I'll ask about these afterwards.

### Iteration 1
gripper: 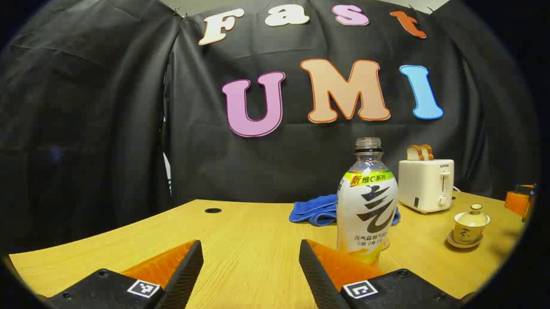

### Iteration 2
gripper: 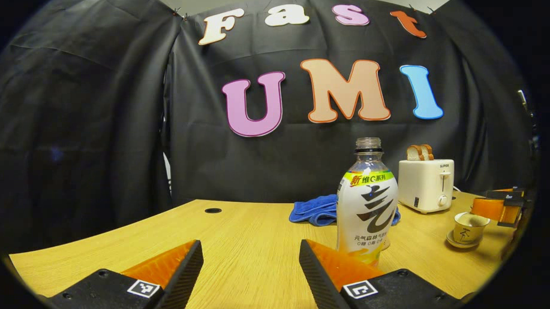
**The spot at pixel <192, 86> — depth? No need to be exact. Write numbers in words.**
Nine hundred fifty-five millimetres.

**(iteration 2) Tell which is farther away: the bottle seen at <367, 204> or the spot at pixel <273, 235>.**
The spot at pixel <273, 235>.

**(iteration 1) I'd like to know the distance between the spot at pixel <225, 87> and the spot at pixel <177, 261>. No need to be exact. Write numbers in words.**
Nine hundred eighty-seven millimetres.

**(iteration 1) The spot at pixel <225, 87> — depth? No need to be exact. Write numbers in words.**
Nine hundred thirty-three millimetres.

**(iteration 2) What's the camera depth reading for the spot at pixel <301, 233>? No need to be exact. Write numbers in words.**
Four hundred fourteen millimetres.

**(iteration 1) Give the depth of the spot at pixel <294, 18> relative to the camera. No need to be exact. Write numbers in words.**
Nine hundred millimetres.

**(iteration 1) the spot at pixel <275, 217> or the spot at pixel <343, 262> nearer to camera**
The spot at pixel <343, 262>.

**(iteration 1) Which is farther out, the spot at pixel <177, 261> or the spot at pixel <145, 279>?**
The spot at pixel <177, 261>.

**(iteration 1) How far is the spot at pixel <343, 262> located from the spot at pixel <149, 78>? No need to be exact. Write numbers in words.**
One thousand one hundred seventy-two millimetres.

